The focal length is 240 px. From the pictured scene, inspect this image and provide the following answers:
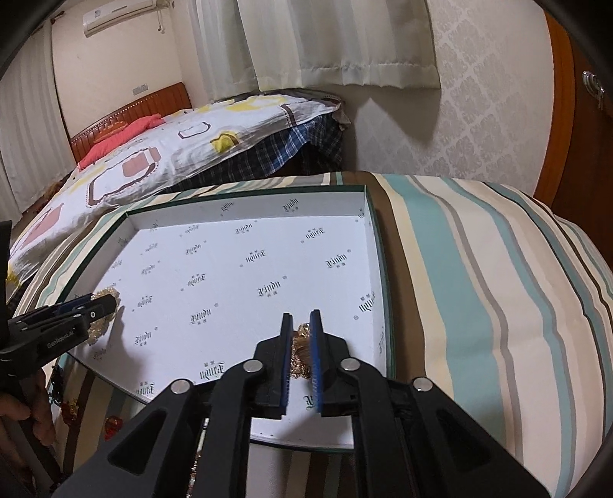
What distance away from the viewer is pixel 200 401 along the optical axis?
2.50 inches

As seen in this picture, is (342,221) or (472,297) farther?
(342,221)

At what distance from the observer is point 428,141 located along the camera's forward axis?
57.2 centimetres

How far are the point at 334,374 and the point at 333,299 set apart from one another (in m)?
0.091

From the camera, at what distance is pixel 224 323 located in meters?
0.163

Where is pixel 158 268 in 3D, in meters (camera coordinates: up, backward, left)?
(-0.007, -0.218, 0.150)

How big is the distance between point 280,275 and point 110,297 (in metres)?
0.171

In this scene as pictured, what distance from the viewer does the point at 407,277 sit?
0.167 m

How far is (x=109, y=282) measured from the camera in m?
0.215

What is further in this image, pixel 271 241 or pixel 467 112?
pixel 467 112

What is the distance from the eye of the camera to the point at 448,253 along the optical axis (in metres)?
0.177

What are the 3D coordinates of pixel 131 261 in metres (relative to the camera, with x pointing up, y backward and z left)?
(0.001, -0.236, 0.206)

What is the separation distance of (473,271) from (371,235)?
0.098 metres

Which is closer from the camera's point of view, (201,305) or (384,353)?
(384,353)

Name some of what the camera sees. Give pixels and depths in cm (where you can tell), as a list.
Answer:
- box floor [238,276]: 19.5 cm
- wooden door [582,153]

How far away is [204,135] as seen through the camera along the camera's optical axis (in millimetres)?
609

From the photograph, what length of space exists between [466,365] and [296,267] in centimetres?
15.0

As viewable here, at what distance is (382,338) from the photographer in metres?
0.119
